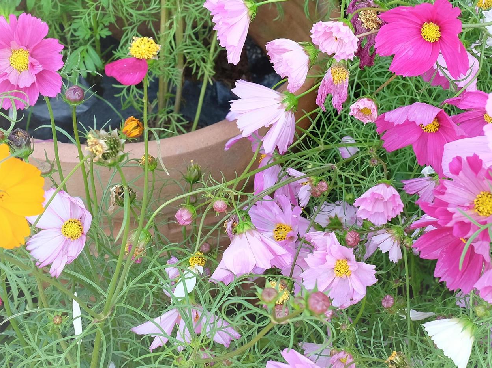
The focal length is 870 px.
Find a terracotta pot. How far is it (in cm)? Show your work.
Pixel: (197, 139)
Opposite edges: (72, 194), (316, 17)
Apparent span = √((316 − 72)² + (194 − 17)²) = 301 px
True span ≈ 28.9 cm
Depth = focal length × true span ÷ apparent span = 870 × 28.9 ÷ 301 = 83.5 cm
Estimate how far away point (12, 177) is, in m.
0.56
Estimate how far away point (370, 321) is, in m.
0.83
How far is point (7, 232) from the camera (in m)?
0.56
